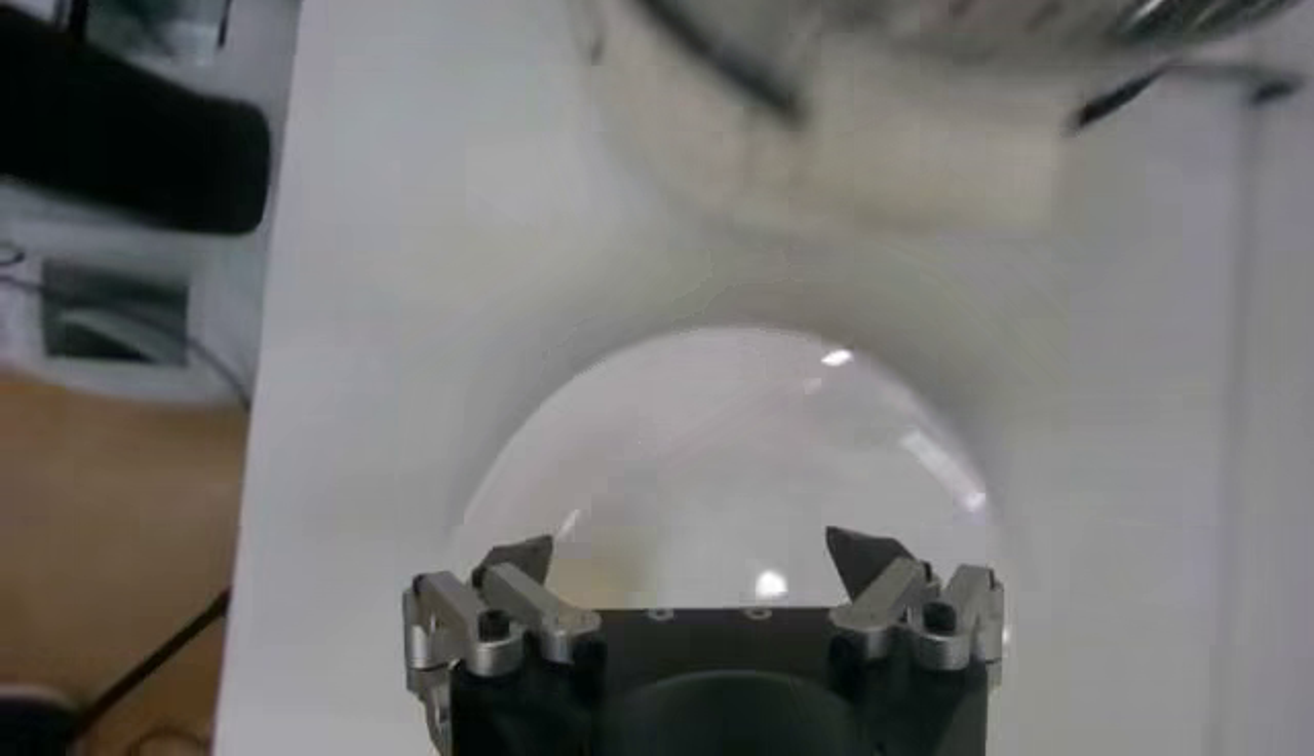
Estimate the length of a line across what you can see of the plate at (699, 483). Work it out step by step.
Actual span ~ 27.0 cm
Opposite edges: (492, 470), (968, 464)
Span in pixels = sqrt((968 - 492)**2 + (470 - 464)**2) = 476 px
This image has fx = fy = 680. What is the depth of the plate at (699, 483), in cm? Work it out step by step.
Distance from the camera = focal length * actual span / span in pixels = 680 * 27.0 / 476 = 38.6 cm
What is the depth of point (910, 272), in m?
0.408
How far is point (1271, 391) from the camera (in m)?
0.422
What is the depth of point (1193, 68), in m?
0.432
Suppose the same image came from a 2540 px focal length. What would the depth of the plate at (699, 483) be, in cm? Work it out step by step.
Distance from the camera = focal length * actual span / span in pixels = 2540 * 27.0 / 476 = 144.1 cm
